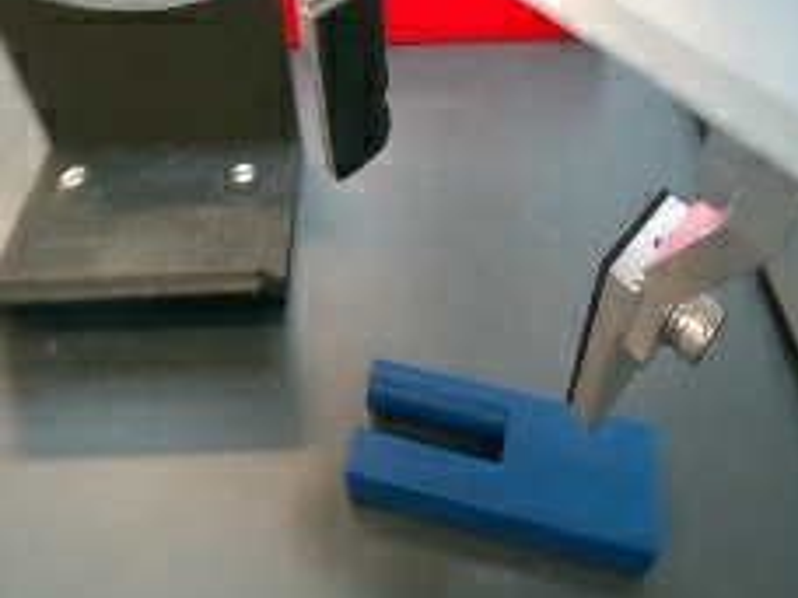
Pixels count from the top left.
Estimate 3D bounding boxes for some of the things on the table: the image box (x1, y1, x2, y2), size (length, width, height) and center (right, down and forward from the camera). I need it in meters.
1. blue plastic block: [346, 360, 662, 574], [0.099, 0.037, 0.015], [0.035, 0.048, 0.180] m

